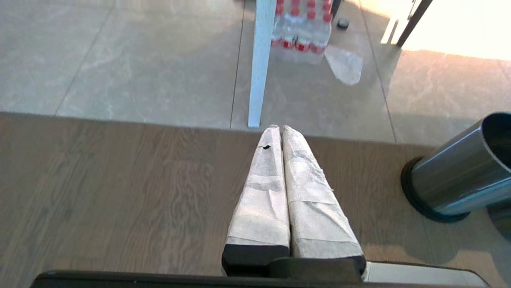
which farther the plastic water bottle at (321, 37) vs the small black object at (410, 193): plastic water bottle
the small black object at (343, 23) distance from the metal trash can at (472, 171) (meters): 0.90
